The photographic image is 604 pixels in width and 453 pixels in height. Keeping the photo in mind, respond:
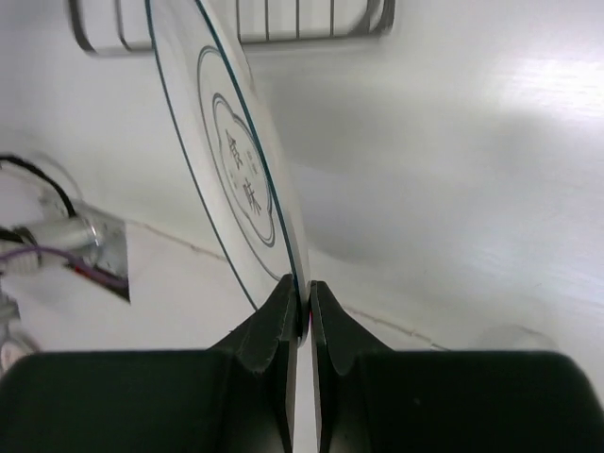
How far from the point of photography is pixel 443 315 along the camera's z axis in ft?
1.077

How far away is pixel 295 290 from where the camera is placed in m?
0.127

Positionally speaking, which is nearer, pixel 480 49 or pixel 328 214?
pixel 480 49

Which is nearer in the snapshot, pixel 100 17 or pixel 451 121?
pixel 451 121

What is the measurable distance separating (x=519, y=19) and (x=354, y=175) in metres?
0.161

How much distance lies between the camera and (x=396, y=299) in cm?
34.6

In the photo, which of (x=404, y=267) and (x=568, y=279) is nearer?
(x=568, y=279)

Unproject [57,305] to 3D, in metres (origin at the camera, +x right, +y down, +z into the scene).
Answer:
(-0.459, 0.136, 0.670)

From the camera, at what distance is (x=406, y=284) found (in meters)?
0.337

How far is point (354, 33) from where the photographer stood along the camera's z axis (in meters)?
0.297

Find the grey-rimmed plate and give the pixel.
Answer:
(234, 179)

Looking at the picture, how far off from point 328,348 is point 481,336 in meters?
0.286

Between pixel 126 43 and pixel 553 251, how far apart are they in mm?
477

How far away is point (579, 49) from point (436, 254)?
0.561 feet

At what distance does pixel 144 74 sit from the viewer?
1.379 ft

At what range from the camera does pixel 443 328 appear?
33.2 cm

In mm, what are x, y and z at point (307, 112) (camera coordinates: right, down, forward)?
(-2, -107, 337)

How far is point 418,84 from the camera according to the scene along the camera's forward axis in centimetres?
28.6
